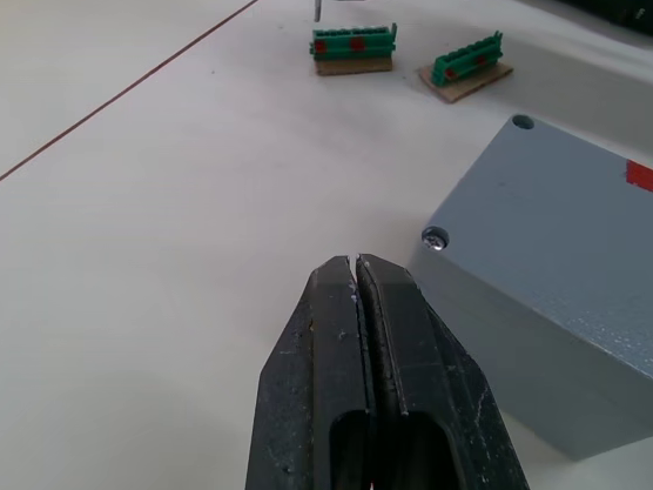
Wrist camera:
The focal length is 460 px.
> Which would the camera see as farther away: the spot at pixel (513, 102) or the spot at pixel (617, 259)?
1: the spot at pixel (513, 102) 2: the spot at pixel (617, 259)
1
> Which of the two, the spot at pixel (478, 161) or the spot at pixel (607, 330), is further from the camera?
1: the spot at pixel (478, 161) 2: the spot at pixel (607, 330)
1
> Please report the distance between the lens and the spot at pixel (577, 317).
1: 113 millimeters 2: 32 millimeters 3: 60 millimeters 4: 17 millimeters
1
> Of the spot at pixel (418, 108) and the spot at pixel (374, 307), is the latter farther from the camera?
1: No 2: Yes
1
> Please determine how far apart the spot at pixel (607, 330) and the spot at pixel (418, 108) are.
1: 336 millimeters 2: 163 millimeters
2
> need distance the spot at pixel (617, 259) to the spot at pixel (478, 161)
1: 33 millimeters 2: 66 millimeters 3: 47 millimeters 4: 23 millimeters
3
